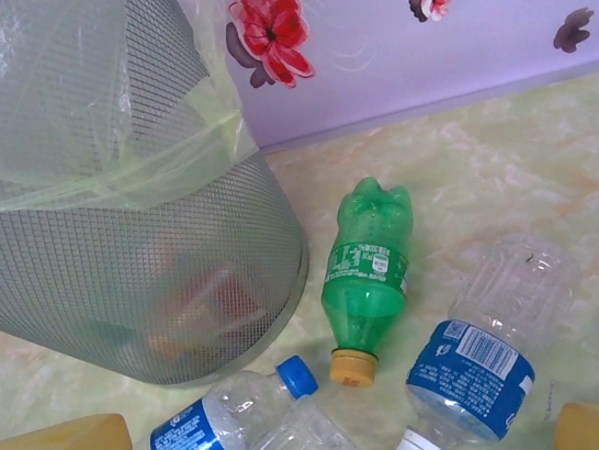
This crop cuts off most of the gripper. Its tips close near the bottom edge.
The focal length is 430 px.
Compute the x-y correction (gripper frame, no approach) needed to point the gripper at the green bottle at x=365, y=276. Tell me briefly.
Move 0.020 m right and 0.058 m down.
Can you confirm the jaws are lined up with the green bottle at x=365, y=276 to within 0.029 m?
No
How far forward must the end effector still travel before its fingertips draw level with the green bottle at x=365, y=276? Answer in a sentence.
Projected onto the approach axis, the distance from the fingertips to the green bottle at x=365, y=276 comes to 0.193 m.
